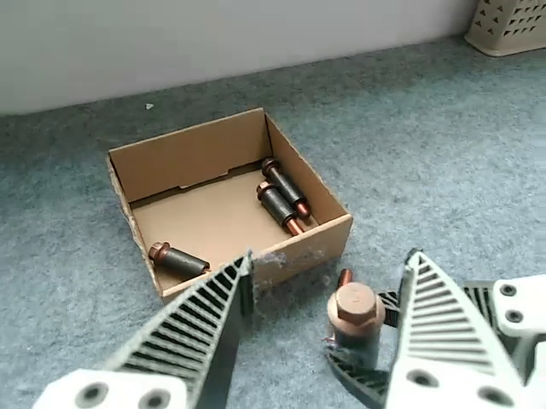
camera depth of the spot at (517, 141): 438 millimetres
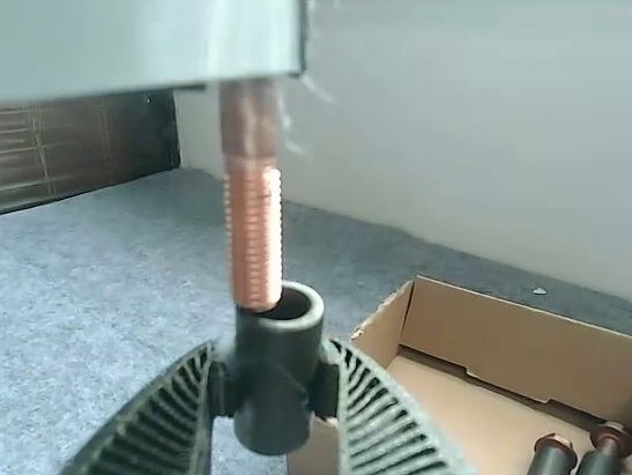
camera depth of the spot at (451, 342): 342 millimetres
